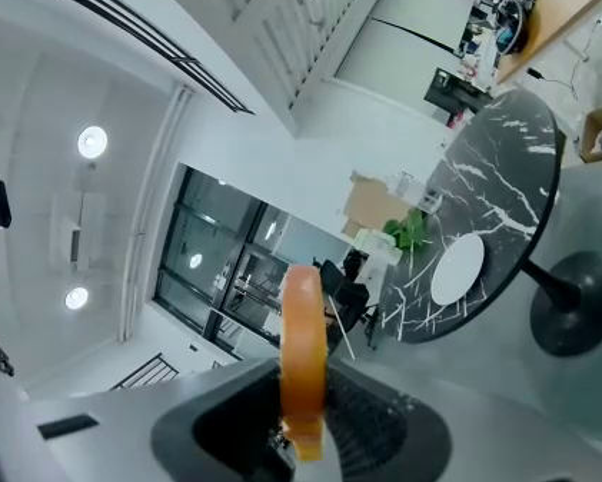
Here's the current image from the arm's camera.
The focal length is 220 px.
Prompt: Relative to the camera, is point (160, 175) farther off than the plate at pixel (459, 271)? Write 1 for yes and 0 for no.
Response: 1

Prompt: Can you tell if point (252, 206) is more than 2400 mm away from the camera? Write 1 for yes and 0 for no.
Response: 1

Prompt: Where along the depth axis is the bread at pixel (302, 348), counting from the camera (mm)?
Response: 90 mm

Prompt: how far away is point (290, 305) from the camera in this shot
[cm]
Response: 10.2 cm

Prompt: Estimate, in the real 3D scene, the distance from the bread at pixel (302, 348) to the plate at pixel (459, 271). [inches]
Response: 16.3 in

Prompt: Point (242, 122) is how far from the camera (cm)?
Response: 361.5 cm

